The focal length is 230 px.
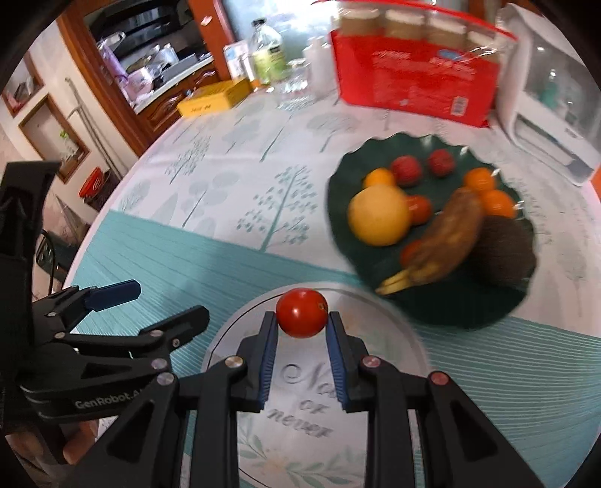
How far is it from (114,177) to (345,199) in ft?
4.689

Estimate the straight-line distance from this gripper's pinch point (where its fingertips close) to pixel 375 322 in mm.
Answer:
79

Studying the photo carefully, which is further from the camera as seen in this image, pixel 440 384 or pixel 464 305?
pixel 464 305

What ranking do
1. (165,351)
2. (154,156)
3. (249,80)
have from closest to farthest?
(165,351) → (154,156) → (249,80)

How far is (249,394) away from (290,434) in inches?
4.93

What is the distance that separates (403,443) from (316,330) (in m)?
0.077

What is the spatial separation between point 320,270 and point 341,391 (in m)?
0.139

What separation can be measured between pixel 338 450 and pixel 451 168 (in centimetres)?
30.5

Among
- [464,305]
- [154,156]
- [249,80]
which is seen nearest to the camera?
[464,305]

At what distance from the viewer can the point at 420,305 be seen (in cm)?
16.1

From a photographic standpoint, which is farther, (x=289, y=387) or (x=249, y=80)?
(x=249, y=80)

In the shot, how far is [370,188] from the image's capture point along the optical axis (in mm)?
177

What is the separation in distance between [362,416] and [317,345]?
71 mm

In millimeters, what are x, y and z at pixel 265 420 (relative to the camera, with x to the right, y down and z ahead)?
(-30, 135, 154)

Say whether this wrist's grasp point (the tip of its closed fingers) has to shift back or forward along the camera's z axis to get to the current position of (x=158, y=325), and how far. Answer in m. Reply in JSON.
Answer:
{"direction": "back", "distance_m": 0.026}

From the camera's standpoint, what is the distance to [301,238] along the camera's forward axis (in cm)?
22.9

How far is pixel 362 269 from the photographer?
17.7 centimetres

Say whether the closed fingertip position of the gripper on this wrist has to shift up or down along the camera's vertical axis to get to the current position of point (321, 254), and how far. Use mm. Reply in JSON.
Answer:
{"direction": "up", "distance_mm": 40}

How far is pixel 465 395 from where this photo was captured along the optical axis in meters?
0.052

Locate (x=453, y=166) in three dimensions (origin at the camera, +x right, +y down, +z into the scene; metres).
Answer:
(0.179, -0.108, 0.211)

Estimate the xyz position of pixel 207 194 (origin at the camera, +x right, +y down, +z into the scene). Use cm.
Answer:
(-13.0, -8.8, 29.0)

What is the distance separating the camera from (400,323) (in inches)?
6.79

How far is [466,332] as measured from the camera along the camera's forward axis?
0.155m

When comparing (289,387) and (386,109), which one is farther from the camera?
(386,109)

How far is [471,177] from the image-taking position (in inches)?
7.50

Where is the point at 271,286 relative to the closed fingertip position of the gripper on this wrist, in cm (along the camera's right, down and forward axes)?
(-2.9, -1.0, 8.1)

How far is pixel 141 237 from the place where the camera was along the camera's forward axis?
284 mm
